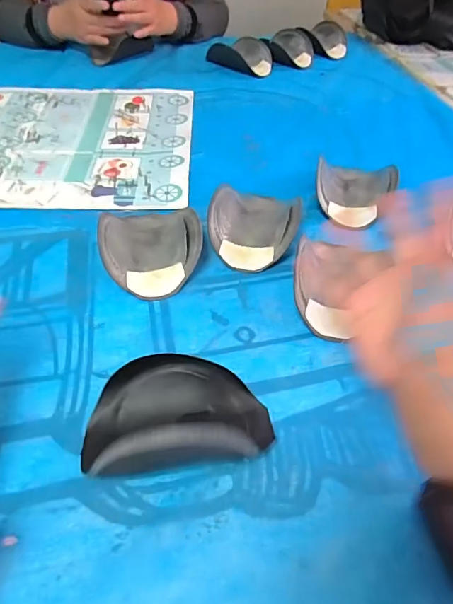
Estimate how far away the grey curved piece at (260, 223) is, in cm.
52.7
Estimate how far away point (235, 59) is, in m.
0.90
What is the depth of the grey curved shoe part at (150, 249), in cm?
50.0
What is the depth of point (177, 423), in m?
0.32
